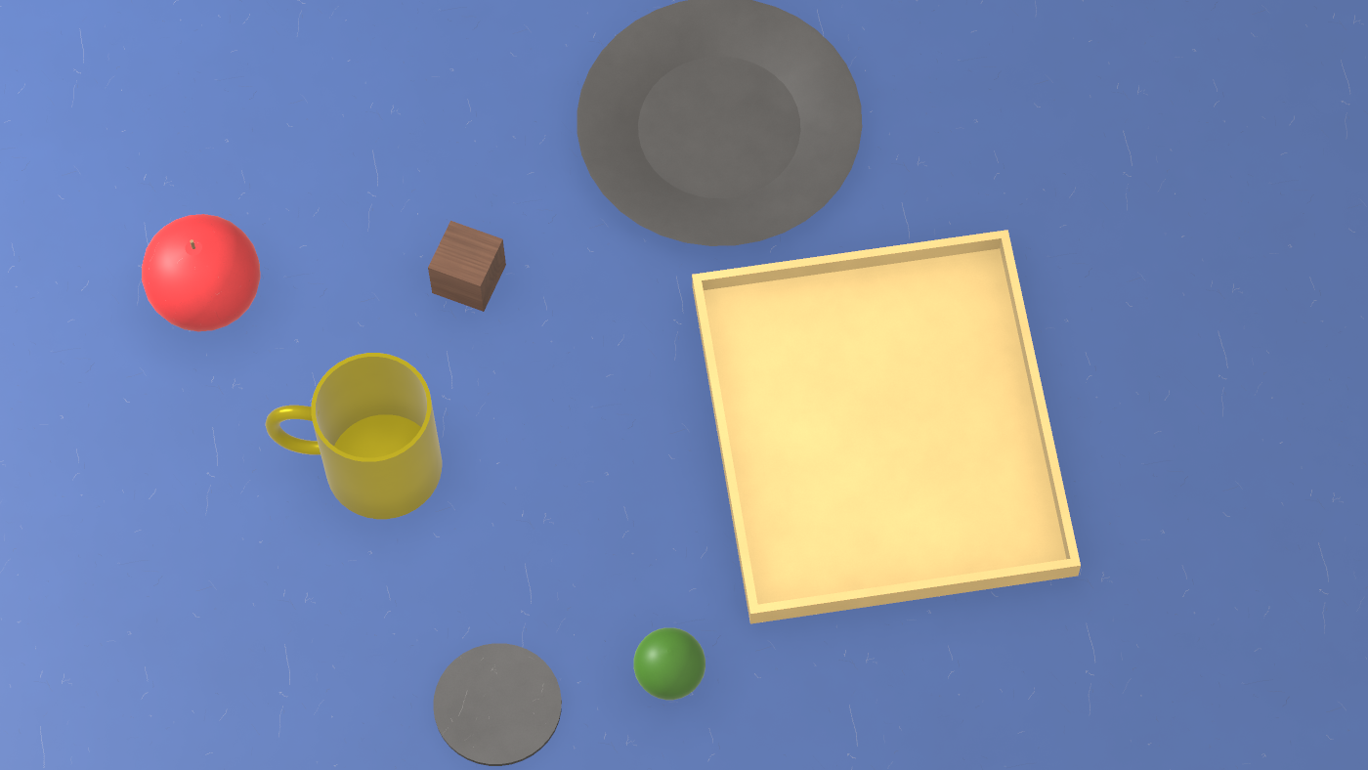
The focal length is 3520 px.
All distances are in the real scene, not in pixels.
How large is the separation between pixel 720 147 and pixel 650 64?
0.085 m

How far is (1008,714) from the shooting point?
241.1 cm

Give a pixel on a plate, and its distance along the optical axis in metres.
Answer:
[719,121], 2.606 metres

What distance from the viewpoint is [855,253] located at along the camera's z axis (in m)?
2.541

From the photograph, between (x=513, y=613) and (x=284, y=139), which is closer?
(x=513, y=613)

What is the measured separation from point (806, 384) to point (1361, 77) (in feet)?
1.597

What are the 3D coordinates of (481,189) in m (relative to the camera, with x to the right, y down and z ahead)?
(-0.149, -0.144, 2.589)

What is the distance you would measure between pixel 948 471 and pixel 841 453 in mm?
76

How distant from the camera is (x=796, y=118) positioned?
2.607 metres

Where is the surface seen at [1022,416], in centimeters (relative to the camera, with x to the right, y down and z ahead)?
(24.1, 2.3, 250.3)

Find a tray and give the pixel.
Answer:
[882, 427]

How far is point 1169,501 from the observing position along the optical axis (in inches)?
97.51

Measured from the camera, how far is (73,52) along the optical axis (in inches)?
104.03

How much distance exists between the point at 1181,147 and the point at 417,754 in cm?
72.3

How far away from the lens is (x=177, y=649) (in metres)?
2.438

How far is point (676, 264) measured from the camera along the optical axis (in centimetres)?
256.1

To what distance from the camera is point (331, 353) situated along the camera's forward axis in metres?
2.533

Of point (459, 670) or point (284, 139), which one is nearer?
point (459, 670)
